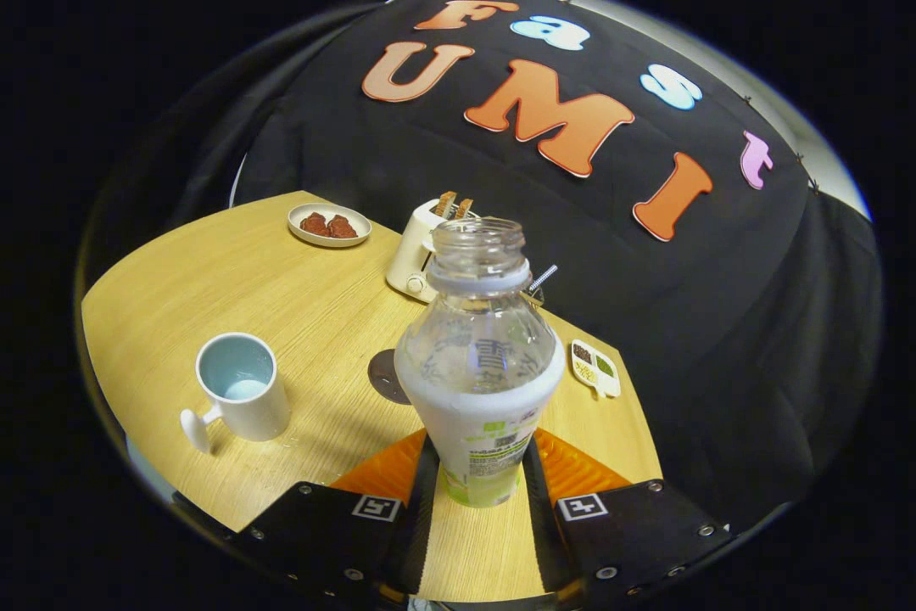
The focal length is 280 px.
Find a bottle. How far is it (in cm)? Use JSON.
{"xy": [479, 353], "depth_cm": 7.9}
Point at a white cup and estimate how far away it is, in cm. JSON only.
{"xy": [257, 406], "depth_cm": 16.0}
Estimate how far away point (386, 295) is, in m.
0.487
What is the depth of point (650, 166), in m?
0.500
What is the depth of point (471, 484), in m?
0.121
